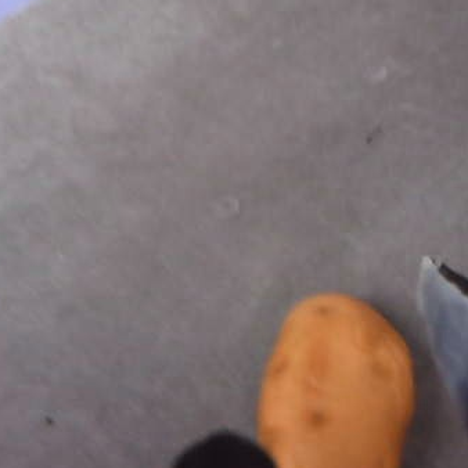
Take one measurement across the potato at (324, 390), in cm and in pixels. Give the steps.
Actual size: about 6.3 cm
Edges: (261, 390), (414, 390)
Apparent size = 414 - 261 = 153 px
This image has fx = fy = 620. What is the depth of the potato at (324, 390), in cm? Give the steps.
Distance from the camera = focal length * actual size / apparent size = 620 * 6.3 / 153 = 25.5 cm
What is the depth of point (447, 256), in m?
0.334
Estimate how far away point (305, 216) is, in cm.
36.8
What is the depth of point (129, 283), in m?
0.361
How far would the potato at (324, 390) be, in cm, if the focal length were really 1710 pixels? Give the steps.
Distance from the camera = focal length * actual size / apparent size = 1710 * 6.3 / 153 = 70.4 cm
